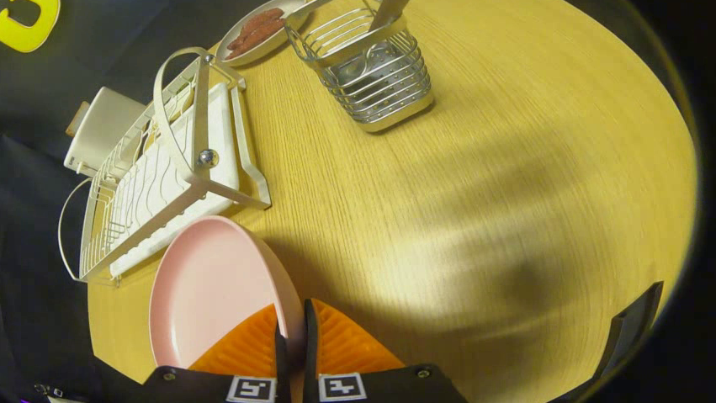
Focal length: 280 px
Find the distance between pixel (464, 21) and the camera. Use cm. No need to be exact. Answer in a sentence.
Seen from the camera, pixel (464, 21) lies at a depth of 23 centimeters.
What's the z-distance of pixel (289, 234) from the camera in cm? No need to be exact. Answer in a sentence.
From where the picture was taken, pixel (289, 234) is about 22 centimeters away.
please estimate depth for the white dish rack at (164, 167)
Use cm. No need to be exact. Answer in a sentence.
The white dish rack at (164, 167) appears at a camera distance of 36 centimeters.
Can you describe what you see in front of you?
I see a pink dish at my gripper's orange fingers, next to a white wire dish rack. Further back are a metal wire basket and a plate with something reddish on it. Everything sits on a wood-grain surface with dark surroundings.
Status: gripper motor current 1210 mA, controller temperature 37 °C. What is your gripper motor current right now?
My gripper motor current is 1210 mA.
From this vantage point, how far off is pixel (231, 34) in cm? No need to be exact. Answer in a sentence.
The camera sees pixel (231, 34) at a depth of 41 centimeters.
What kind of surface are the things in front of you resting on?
They are resting on a light yellowish table with a wood-grain look.
